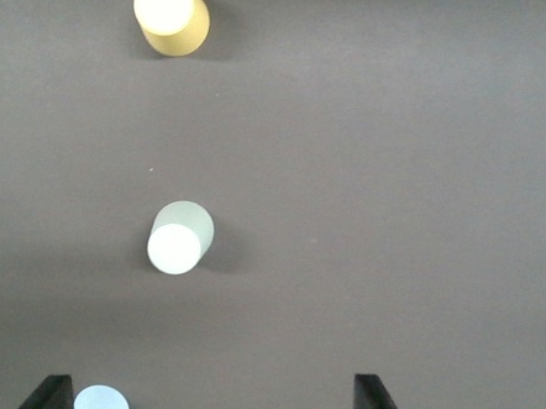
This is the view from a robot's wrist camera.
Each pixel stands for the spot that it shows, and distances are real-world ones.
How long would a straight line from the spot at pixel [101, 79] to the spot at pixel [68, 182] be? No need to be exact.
13 centimeters
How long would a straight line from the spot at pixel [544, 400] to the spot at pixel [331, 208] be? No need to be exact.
40 centimeters
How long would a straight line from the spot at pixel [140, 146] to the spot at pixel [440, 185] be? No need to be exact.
36 centimeters
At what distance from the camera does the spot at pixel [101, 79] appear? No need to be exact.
55 centimeters
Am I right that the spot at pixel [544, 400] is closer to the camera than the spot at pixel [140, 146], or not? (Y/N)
N
